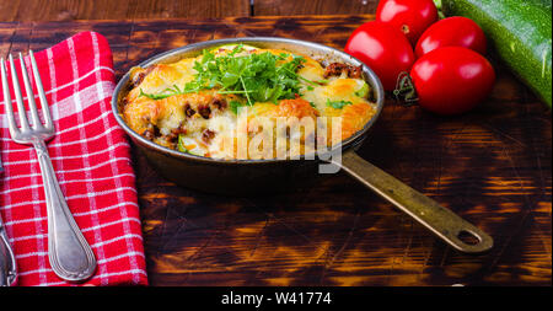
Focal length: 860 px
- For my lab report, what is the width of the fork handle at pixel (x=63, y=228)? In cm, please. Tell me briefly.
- Maybe 1.9cm.
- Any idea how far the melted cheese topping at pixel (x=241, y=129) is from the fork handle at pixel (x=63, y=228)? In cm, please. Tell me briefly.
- ~13.5cm
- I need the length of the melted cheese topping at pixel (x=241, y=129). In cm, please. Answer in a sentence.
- That's around 17.4cm.
